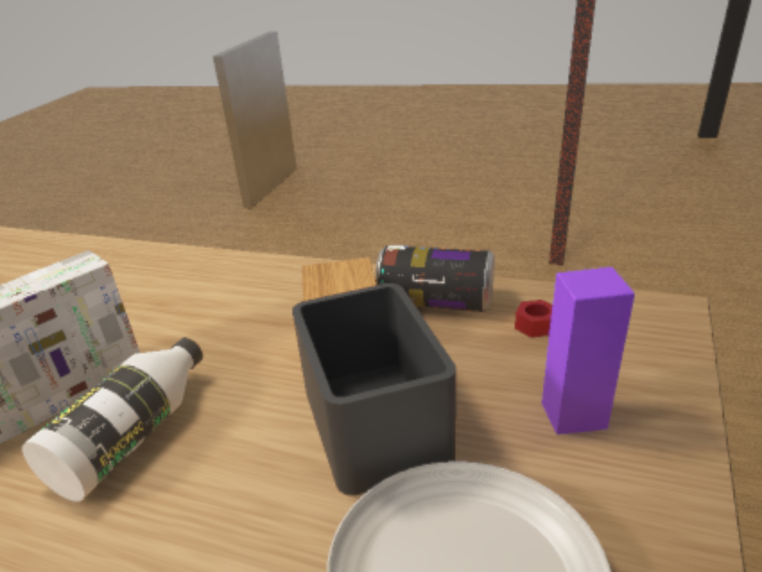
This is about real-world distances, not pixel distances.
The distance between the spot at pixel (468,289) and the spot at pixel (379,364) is 129 millimeters.
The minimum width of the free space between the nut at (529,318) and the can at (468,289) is 31 millimeters.
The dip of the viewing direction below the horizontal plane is 30°.
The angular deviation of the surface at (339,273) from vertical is 90°.
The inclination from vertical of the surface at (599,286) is 90°.
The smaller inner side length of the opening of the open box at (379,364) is 87 millimeters.
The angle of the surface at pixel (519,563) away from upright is 90°.
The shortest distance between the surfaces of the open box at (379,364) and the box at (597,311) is 89 millimeters.
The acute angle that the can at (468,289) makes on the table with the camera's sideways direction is 14°.
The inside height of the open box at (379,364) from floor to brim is 89 millimeters.
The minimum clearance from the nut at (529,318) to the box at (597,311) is 100 millimeters.
